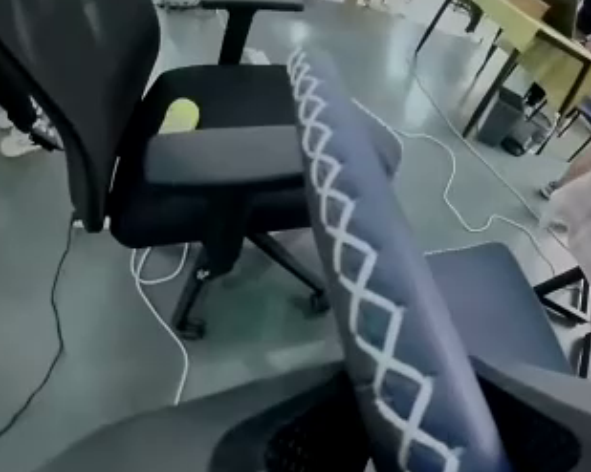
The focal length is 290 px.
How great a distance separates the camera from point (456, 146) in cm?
136.8

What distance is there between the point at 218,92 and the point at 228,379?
0.723 m

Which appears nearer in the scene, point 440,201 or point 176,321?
point 176,321

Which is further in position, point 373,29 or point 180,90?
point 373,29

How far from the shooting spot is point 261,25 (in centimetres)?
197.3

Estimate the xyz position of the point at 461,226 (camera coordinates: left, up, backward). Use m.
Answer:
(-0.685, 0.035, -1.074)

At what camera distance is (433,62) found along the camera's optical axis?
196.3 cm

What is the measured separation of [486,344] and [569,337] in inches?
32.72

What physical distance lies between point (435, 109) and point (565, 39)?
2.868 feet

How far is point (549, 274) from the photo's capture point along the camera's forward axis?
950 mm

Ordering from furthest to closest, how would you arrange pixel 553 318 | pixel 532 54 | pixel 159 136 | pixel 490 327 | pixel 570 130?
1. pixel 570 130
2. pixel 532 54
3. pixel 553 318
4. pixel 490 327
5. pixel 159 136

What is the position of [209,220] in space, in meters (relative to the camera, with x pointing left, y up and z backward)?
(0.124, 0.021, -0.442)

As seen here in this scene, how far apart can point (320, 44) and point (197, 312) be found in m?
1.886

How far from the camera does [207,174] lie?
31.5 cm

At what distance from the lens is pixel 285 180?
324 millimetres

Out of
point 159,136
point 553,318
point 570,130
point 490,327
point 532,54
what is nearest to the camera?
point 159,136

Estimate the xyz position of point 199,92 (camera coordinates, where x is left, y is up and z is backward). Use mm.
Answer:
(247, 334, -690)

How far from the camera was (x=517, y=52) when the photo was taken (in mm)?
941

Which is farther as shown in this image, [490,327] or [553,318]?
[553,318]

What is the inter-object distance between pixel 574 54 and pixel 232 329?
1.925 m

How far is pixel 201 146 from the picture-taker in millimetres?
332

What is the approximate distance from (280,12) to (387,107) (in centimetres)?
151.2

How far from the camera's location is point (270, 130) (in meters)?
0.350
